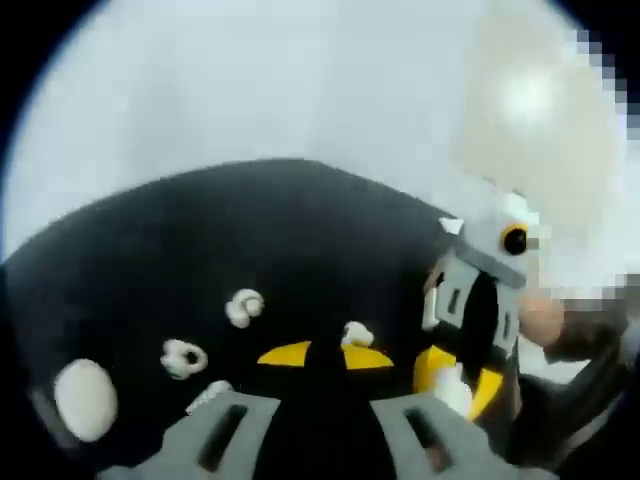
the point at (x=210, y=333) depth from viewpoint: 12.4 centimetres
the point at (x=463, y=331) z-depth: 11.5 centimetres
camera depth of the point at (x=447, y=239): 35.3 centimetres
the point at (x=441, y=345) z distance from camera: 11.2 centimetres
